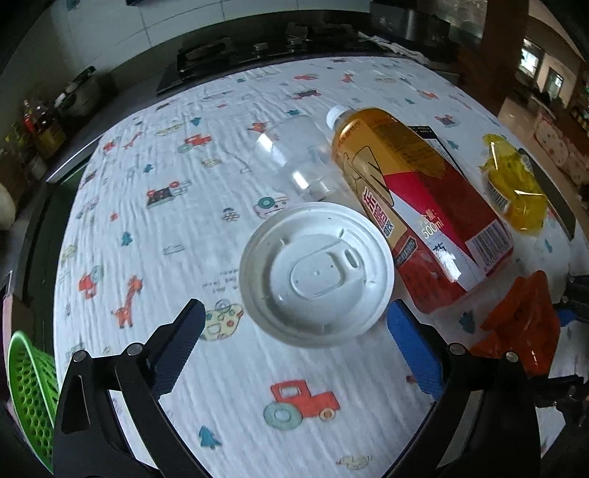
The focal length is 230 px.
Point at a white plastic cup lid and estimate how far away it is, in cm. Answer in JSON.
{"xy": [317, 269], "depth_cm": 15.3}
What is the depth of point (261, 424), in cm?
10.4
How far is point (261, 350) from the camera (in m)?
0.13
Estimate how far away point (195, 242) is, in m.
0.17
